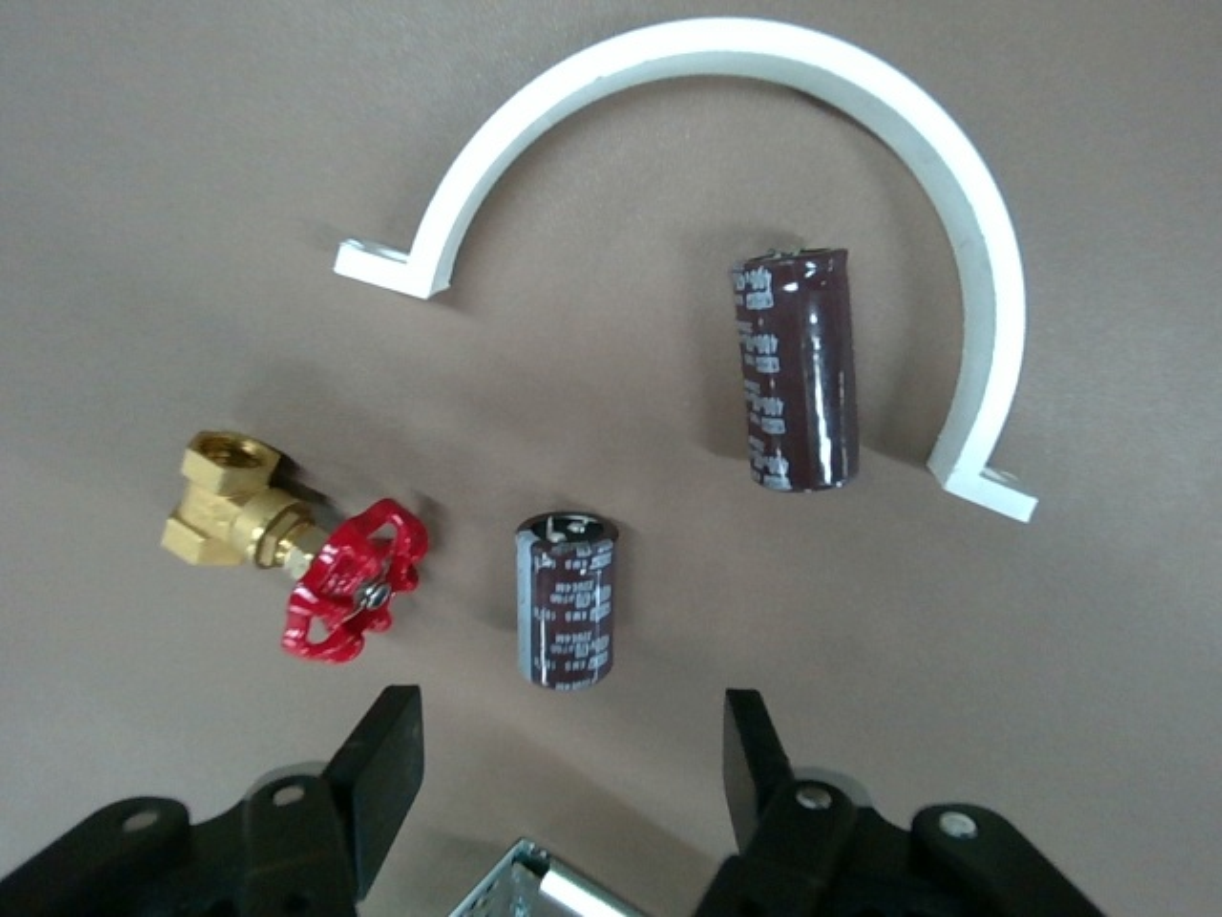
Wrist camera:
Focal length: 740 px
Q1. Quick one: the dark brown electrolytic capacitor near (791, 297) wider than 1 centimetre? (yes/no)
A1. yes

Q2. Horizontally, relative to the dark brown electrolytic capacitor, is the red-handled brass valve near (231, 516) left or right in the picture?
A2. left

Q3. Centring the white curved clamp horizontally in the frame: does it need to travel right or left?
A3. left

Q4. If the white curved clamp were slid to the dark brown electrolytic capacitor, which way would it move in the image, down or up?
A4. down

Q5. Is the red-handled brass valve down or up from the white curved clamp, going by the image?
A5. down

